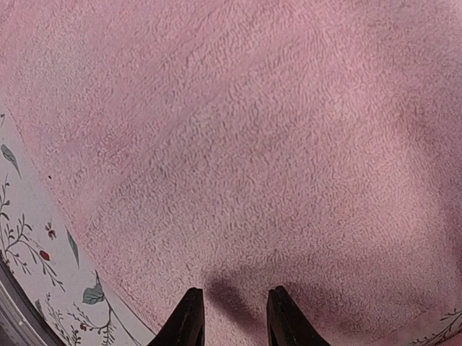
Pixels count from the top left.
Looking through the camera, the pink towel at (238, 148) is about 0.09 m away.
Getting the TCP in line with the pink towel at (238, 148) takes 0.00 m to the right and 0.06 m up.
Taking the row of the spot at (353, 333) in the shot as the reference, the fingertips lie above it.
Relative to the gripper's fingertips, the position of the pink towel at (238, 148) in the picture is higher.
